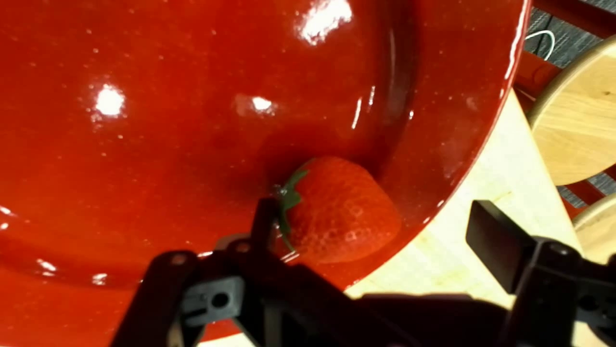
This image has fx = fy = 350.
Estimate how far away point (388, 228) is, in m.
0.143
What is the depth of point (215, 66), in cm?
12.6
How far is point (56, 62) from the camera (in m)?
0.114
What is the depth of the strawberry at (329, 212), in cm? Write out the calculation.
Real span ~ 4.6 cm
Edges: (295, 171), (366, 256)
Span in the image = sqrt((366 - 295)**2 + (256 - 171)**2) = 111 px
Depth = focal length * real span / span in the image = 350 * 4.6 / 111 = 14.5 cm
